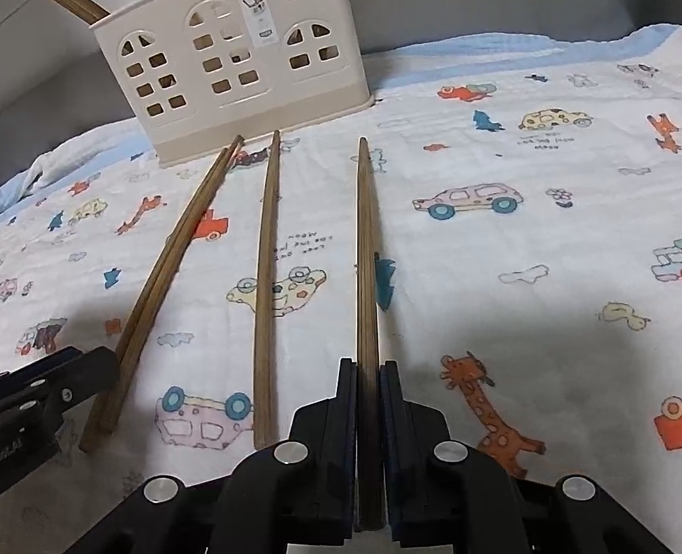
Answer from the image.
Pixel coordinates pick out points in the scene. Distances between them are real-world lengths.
distance from the spot at pixel (473, 427) to the spot at pixel (317, 413) ... 64 millimeters
camera range to the spot at pixel (546, 353) ... 140 millimeters
the spot at pixel (505, 347) distance to camera ... 147 millimeters
point-to-point distance the spot at pixel (175, 322)–the spot at pixel (80, 64) ... 353 millimeters
camera distance difference the spot at pixel (80, 64) vs the spot at pixel (317, 413) ... 248 millimeters
Euclidean distance the spot at pixel (275, 500) to the spot at pixel (505, 347) ... 109 millimeters
camera-to-spot at pixel (275, 500) distance ... 68 millimeters
